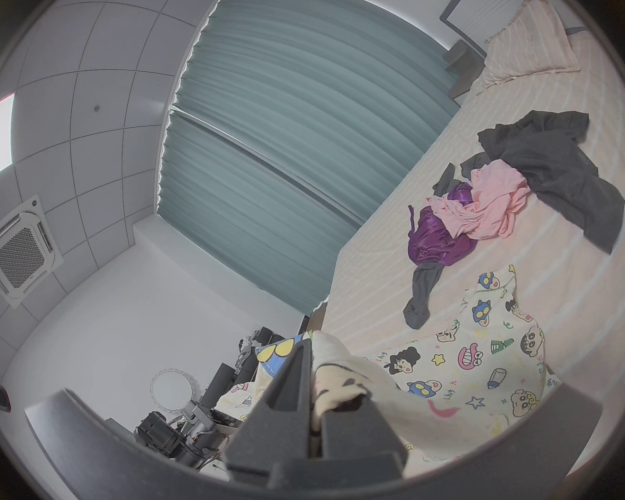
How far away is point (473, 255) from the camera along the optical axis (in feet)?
1.160

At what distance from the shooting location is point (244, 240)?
210.8cm

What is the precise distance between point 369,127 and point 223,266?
7.810 ft

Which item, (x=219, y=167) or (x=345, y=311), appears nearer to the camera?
(x=345, y=311)

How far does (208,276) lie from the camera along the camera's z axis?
214.2cm

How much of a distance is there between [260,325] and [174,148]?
97.27 inches

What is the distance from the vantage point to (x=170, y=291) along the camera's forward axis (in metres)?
2.000

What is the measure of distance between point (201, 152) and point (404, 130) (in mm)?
2003

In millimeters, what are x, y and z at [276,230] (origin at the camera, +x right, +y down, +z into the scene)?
(-392, -215, 1935)

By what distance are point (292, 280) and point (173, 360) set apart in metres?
1.779

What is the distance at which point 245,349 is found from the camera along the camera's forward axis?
1.884 metres

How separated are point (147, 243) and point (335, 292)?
2.653 metres

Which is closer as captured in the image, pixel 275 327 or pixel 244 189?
pixel 244 189

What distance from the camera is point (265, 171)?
1607 mm

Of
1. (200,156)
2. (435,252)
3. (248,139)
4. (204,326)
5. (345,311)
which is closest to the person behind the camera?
(435,252)

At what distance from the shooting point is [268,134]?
1.415 metres

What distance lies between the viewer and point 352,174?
57.59 inches

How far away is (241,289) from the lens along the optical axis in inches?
89.92

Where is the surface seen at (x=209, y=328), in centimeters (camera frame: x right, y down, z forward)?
(-133.6, 102.1, 200.9)

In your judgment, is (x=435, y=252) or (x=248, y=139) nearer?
(x=435, y=252)

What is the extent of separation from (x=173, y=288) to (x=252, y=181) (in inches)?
71.86

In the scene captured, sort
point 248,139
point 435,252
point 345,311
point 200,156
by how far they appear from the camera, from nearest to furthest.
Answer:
1. point 435,252
2. point 345,311
3. point 248,139
4. point 200,156

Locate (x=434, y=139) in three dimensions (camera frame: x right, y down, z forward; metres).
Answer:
(0.992, -0.892, 1.142)
